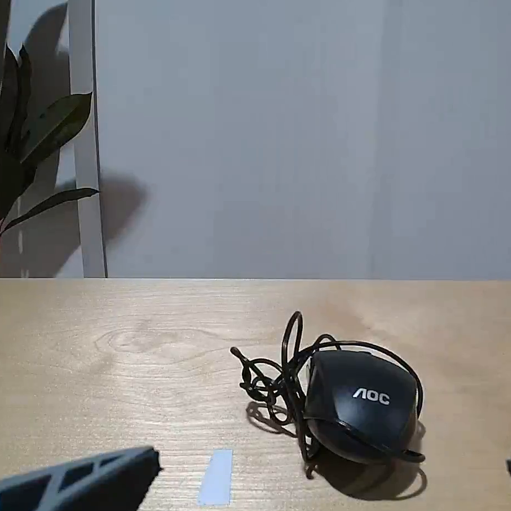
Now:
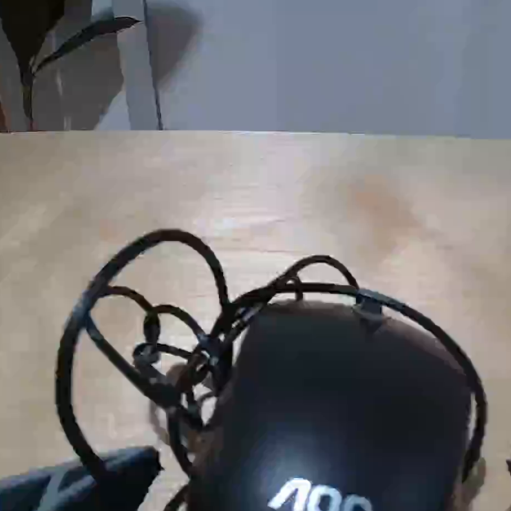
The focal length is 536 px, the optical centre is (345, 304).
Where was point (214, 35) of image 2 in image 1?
[160, 203]
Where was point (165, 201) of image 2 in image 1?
[206, 321]
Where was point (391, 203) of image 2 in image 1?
[351, 317]
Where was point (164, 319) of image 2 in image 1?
[241, 376]
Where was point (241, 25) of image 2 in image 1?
[184, 195]
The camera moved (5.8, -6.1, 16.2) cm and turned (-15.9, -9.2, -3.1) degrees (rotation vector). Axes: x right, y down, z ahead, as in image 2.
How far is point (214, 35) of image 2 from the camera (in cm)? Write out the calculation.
Same point in image 1: (160, 203)
Lens distortion: too large to triangulate
Estimated depth ≈ 126.7 cm
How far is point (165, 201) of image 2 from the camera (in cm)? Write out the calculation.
Same point in image 1: (206, 321)
Lens distortion: small
With the camera's turn undone = (206, 321) rotated by (15.9, 9.2, 3.1) degrees = (296, 166)
Parallax in x = 296 - 165 = 131 px
Pixels from centre = 296 - 345 = -49 px
Depth = (focal length * move right - pixels from centre * move ahead) / parallax = (536 * 5.8 - (-49) * 16.2) / 131 = (3108.8 - (-793.8)) / 131 = 3902.6 / 131 = 29.8 cm
